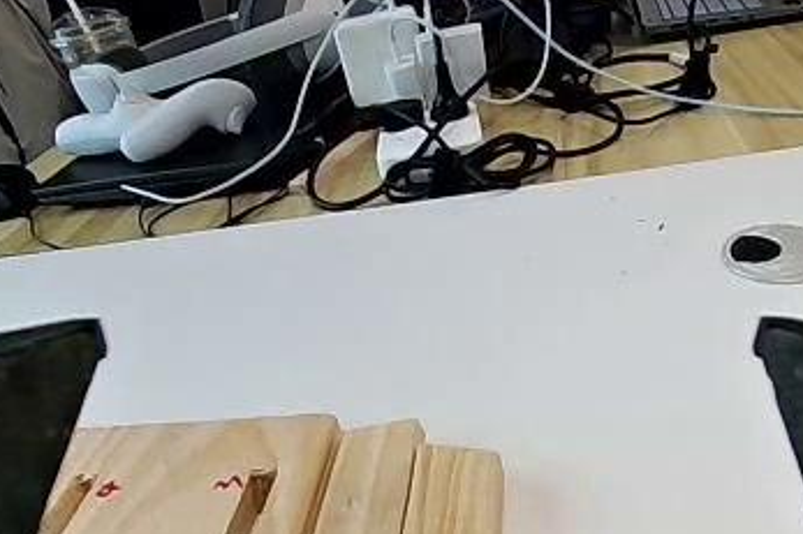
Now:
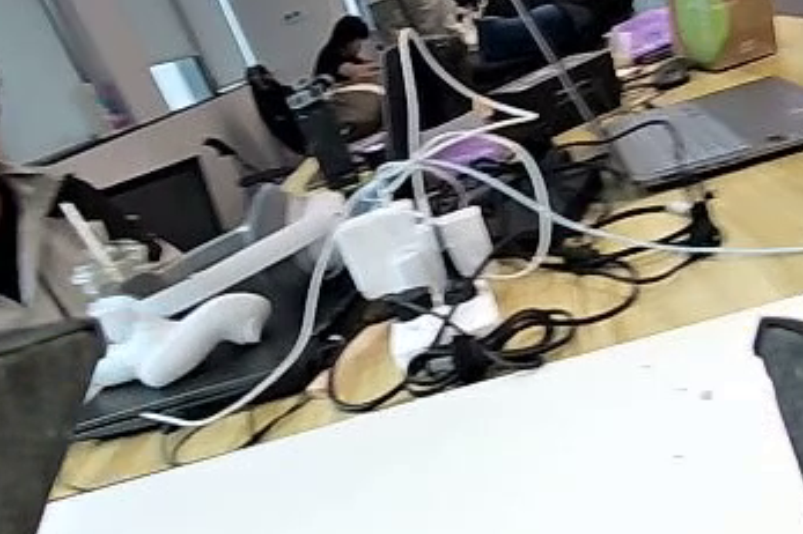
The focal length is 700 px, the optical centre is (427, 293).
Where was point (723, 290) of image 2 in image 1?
[699, 139]
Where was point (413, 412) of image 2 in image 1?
[385, 215]
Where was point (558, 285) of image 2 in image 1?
[546, 117]
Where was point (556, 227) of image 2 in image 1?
[556, 59]
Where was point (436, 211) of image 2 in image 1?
[439, 22]
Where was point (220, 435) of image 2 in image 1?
[198, 215]
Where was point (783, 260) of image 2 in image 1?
[762, 119]
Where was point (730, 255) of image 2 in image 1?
[714, 109]
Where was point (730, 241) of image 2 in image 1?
[718, 95]
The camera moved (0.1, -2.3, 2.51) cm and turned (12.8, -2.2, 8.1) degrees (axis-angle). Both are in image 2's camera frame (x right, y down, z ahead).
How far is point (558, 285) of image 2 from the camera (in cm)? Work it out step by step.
In image 1: (546, 117)
Lens distortion: small
With the camera's turn undone = (546, 117) rotated by (-12.8, 2.2, -8.1) degrees = (555, 260)
Disparity in y = 260 − 285 = -25 px
Pixels from centre = 260 − 293 = -33 px
Depth = (focal length × move down − pixels from centre × move ahead) / disparity = (700 × (-2.3) − (-33) × 2.51) / (-25) = (-1610 − (-82.83)) / (-25) = -1527.17 / (-25) = 61.1 cm
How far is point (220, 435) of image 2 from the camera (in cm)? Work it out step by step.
In image 1: (198, 215)
Lens distortion: small
With the camera's turn undone = (198, 215) rotated by (-12.8, 2.2, -8.1) degrees = (229, 403)
Disparity in y = 403 − 435 = -32 px
Pixels from centre = 403 − 293 = 110 px
Depth = (focal length × move down − pixels from centre × move ahead) / disparity = (700 × (-2.3) − 110 × 2.51) / (-32) = (-1610 − 276.1) / (-32) = -1886.1 / (-32) = 58.9 cm
